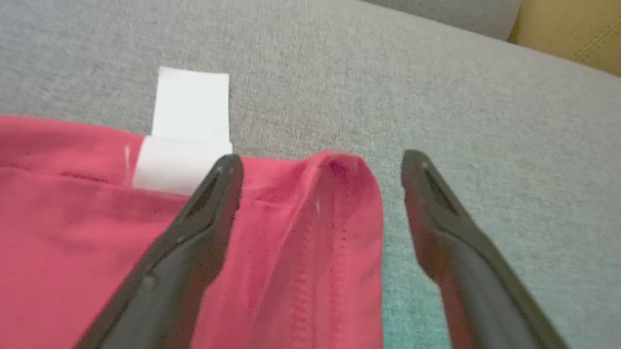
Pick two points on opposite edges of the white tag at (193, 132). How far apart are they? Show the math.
True span ≈ 2.6 cm
Edge pixels: (152, 126), (228, 138)
Span in the image = √((228 - 152)² + (138 - 126)²) = 77 px
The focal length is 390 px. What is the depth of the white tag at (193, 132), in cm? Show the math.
Depth = focal length × true span / span in the image = 390 × 2.6 / 77 = 13.2 cm
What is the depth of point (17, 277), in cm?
9.5
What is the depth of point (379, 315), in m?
0.114
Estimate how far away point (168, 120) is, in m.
0.135
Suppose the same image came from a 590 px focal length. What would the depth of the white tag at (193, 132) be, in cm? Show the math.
Depth = focal length × true span / span in the image = 590 × 2.6 / 77 = 19.9 cm
